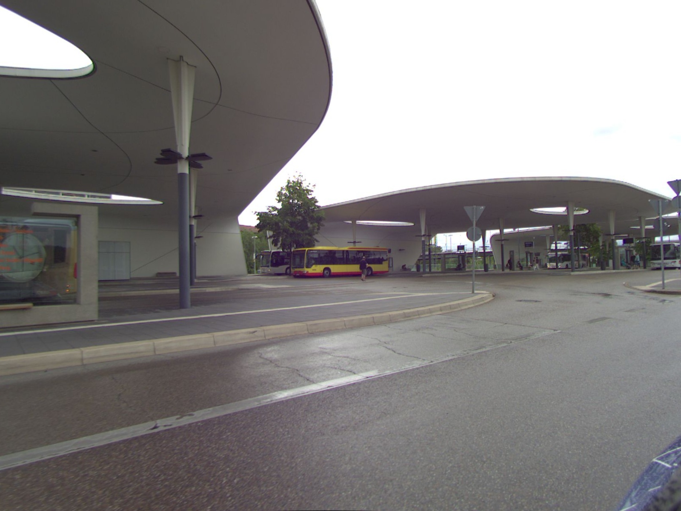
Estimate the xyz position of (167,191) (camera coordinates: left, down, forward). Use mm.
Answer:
(13197, -4681, 31736)

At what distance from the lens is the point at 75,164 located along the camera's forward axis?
23095mm

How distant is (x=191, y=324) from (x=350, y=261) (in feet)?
118

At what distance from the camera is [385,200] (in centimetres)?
4122

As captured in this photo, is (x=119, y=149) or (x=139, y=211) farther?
(x=139, y=211)

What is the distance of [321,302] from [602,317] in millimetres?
7420

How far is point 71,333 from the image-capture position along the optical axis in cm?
746

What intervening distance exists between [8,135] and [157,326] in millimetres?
16116

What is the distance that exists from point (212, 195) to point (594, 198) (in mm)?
35644

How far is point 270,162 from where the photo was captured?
25.6m

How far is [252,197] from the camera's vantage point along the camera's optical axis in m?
38.3

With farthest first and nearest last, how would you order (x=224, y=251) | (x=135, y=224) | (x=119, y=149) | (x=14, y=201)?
(x=224, y=251), (x=135, y=224), (x=14, y=201), (x=119, y=149)

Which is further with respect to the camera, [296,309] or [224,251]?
[224,251]

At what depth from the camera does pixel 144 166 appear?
24.1 meters

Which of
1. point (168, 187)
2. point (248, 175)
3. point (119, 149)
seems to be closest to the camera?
point (119, 149)

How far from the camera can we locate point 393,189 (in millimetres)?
39353

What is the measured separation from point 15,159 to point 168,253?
25.5m

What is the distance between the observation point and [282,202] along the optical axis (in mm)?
41554

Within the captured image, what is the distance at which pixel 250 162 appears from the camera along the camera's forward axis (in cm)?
2457

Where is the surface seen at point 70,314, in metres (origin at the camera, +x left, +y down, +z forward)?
(5.86, 1.23, 8.97)

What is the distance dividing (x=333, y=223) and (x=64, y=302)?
50134 mm

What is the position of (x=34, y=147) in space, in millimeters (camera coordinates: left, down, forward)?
(14805, -5019, 19907)

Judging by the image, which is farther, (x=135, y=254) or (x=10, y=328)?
(x=135, y=254)
